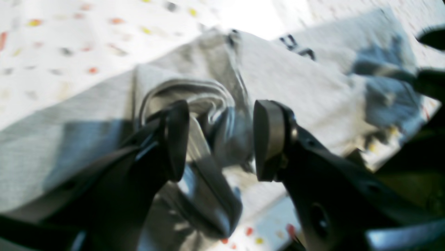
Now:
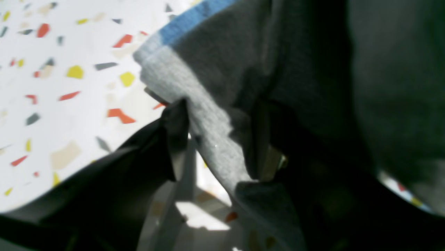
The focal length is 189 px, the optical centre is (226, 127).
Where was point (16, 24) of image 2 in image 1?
out of view
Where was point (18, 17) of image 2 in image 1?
out of view
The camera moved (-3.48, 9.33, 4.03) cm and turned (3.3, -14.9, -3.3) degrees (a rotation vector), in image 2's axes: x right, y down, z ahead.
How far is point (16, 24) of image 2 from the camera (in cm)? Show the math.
Same point in image 1: out of view, so can't triangulate
Estimated depth: about 12.9 cm
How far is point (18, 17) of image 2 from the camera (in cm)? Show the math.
Same point in image 1: out of view, so can't triangulate
Estimated depth: about 13.0 cm
